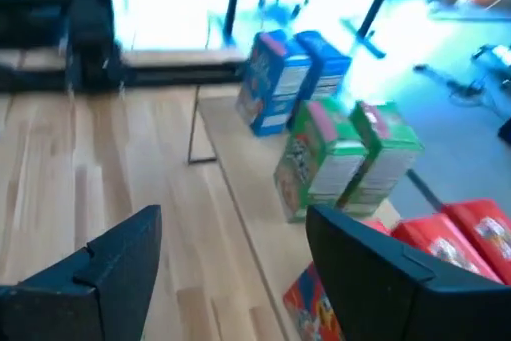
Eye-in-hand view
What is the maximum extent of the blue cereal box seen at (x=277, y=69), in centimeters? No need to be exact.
13 centimeters

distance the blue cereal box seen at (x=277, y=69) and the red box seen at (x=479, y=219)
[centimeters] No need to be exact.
24 centimeters

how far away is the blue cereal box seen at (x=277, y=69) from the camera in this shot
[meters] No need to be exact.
0.39 meters

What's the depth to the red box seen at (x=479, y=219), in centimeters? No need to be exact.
24 centimeters

